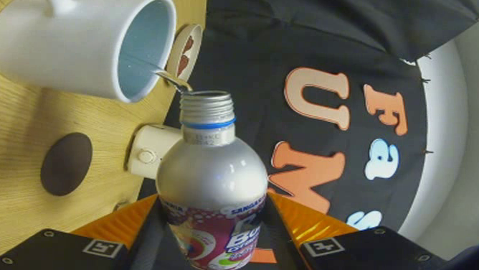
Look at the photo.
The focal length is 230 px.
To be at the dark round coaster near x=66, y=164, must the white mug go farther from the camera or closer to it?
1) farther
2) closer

1)

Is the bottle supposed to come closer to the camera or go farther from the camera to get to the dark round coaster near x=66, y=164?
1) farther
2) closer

1)

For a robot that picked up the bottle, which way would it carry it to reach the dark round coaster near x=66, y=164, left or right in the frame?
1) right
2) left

2)

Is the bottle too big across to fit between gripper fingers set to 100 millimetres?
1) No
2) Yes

1)

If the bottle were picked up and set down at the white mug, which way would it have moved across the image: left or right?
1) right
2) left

2)

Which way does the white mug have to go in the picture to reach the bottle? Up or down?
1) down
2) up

1)

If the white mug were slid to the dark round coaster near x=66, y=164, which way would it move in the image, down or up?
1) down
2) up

1)

